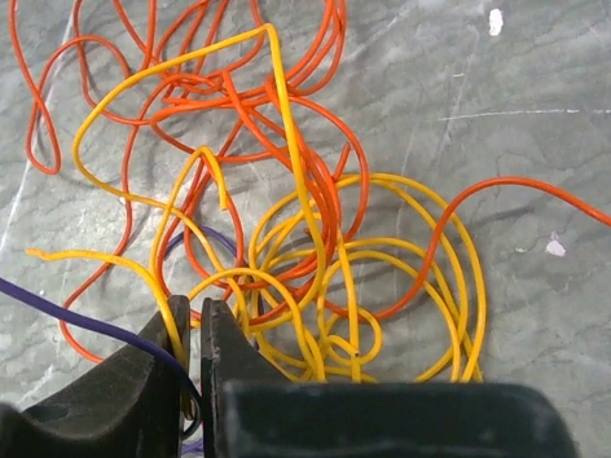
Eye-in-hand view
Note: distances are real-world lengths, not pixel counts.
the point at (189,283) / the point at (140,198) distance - 3.3 cm
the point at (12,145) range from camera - 21.2 cm
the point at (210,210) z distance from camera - 18.5 cm
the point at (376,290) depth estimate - 16.7 cm
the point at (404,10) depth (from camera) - 18.2 cm
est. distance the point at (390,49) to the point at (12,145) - 14.8 cm
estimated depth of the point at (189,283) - 18.2 cm
